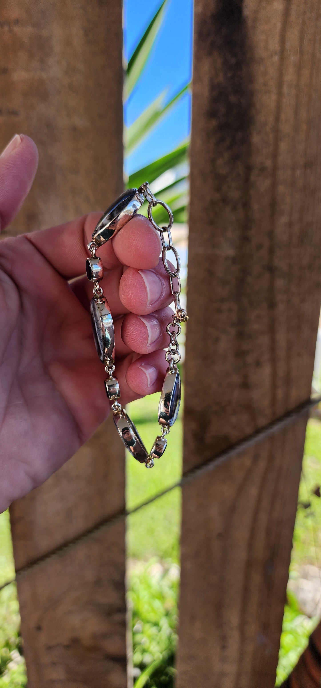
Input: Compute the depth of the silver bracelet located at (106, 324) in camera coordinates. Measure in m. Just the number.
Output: 0.164
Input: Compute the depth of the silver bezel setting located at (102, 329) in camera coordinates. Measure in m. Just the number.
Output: 0.164
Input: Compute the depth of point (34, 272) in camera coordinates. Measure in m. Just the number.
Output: 0.190
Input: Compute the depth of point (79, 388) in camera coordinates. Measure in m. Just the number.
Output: 0.193
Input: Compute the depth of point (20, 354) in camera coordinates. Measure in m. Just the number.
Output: 0.185
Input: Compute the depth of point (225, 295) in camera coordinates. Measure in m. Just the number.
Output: 0.212
